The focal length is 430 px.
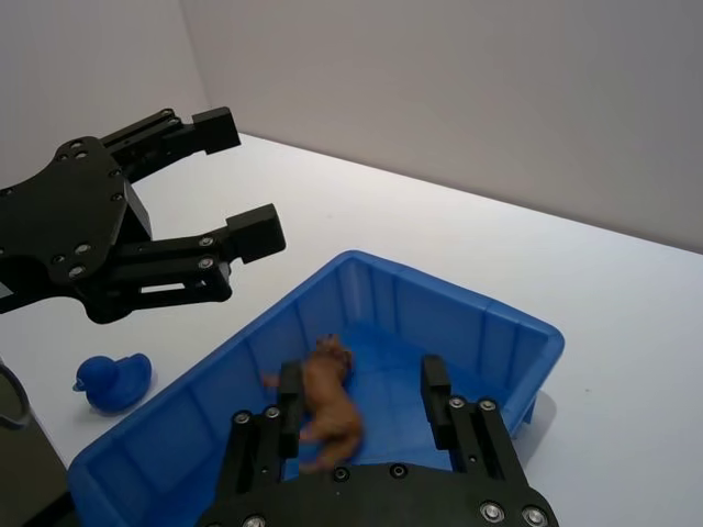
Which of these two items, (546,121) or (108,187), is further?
(546,121)

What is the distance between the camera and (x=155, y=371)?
37.2 centimetres

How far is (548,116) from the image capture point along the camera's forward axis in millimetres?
450

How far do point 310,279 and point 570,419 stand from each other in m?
0.209

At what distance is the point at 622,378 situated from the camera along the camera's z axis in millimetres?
316

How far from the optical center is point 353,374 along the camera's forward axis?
1.115ft

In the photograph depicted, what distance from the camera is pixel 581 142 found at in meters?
0.442

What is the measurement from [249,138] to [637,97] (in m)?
0.597

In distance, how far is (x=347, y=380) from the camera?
0.336 metres

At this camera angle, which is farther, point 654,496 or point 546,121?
point 546,121

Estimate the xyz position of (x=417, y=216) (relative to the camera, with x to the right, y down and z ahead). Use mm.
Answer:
(82, -57, 519)

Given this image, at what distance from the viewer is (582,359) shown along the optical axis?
333 millimetres

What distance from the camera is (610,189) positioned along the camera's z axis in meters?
0.448

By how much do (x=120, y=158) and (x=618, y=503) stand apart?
32.7 cm

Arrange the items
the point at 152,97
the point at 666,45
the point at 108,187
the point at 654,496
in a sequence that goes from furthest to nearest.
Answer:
1. the point at 152,97
2. the point at 666,45
3. the point at 654,496
4. the point at 108,187

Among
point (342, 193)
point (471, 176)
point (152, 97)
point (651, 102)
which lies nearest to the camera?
point (651, 102)

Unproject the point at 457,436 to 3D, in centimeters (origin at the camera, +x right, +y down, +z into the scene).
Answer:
(3.5, 5.6, 13.8)

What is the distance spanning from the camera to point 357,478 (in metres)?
0.110

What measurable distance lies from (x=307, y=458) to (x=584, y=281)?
296mm

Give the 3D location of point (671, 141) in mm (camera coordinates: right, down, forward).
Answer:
(294, -112, 391)

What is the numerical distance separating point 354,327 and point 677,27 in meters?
0.362

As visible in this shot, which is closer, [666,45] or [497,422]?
[497,422]

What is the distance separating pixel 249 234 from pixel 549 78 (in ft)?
1.314
